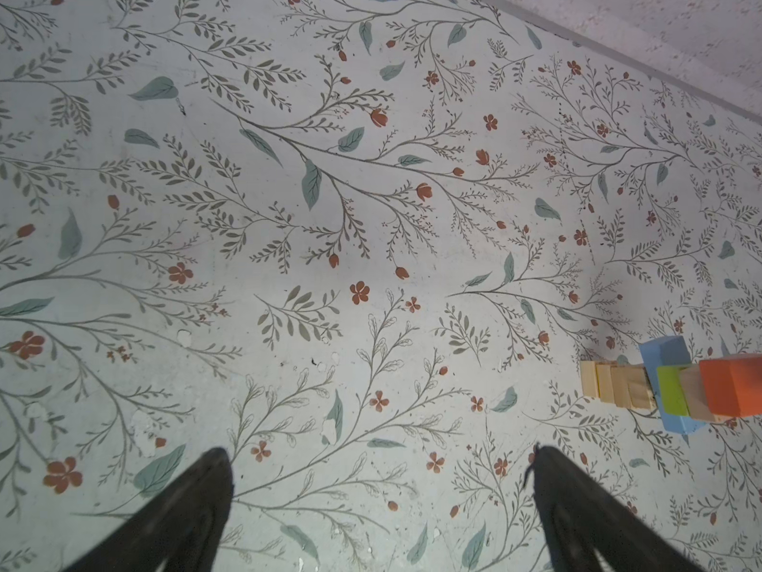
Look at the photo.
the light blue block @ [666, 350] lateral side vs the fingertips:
right
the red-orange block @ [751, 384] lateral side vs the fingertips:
right
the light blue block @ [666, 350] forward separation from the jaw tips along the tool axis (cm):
12
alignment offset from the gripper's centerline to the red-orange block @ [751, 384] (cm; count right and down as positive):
(21, 4)
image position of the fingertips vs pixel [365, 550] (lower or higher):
higher
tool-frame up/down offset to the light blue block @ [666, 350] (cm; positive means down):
6
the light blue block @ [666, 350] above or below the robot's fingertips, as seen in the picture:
above
